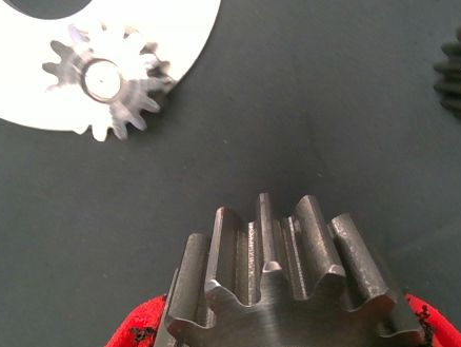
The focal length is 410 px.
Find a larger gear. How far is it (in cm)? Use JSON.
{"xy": [285, 340], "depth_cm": 7.1}
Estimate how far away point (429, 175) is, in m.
0.19
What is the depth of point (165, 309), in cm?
7.8
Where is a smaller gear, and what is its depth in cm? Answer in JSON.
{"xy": [109, 70], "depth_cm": 15.5}
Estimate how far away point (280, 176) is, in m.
0.19
